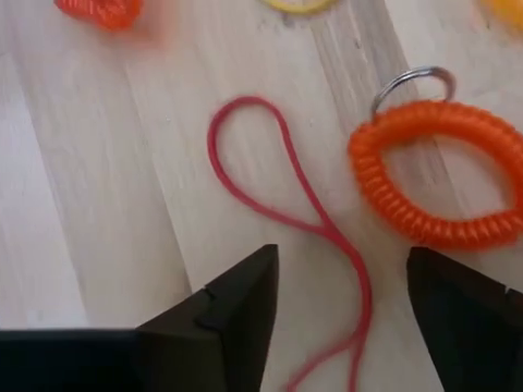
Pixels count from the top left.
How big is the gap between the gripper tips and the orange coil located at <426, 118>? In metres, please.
0.048 metres.
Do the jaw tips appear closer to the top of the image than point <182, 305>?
Yes.
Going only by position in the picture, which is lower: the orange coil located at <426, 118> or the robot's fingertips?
The robot's fingertips.
